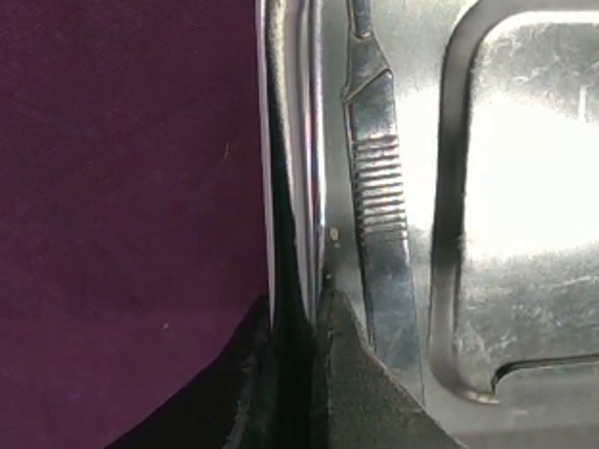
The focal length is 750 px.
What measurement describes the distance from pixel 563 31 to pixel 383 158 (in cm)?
4.2

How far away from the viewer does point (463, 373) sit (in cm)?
16.8

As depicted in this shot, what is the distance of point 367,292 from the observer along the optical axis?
15.8cm

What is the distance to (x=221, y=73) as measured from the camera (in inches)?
5.38

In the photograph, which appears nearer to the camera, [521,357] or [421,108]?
[421,108]

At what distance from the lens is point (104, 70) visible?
0.136m

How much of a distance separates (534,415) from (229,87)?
0.341 feet

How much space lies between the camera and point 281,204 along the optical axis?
120 millimetres

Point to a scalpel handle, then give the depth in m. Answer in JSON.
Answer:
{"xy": [383, 210], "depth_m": 0.151}

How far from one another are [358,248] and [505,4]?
5.6 cm

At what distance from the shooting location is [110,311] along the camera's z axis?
0.529 feet

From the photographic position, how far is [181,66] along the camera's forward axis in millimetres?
136

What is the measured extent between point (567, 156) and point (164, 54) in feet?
0.267

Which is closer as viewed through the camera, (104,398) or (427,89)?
(427,89)

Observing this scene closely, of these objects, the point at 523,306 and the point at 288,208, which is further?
the point at 523,306

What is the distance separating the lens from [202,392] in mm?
95

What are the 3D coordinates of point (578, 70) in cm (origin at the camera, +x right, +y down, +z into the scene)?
(5.4, -3.0, 14.1)

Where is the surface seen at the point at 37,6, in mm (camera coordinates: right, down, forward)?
(-45, -38, 130)
